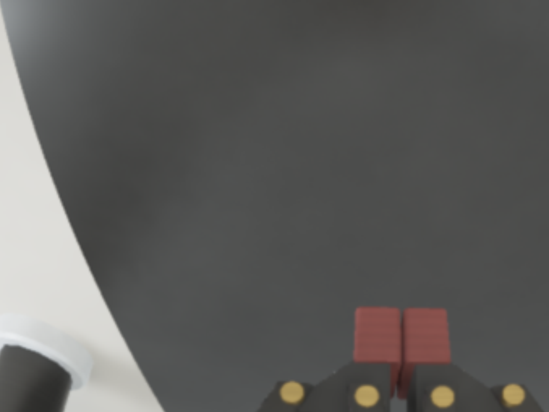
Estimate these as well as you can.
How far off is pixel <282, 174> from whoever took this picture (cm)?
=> It's about 21.6 centimeters away.
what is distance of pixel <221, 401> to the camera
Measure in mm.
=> It's roughly 403 millimeters from the lens.
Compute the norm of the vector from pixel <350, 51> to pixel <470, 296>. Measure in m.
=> approx 0.166 meters
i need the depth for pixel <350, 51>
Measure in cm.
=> 17.1 centimeters from the camera.
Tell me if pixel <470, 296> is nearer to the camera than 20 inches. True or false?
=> true
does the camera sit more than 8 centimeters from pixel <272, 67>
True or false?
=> true
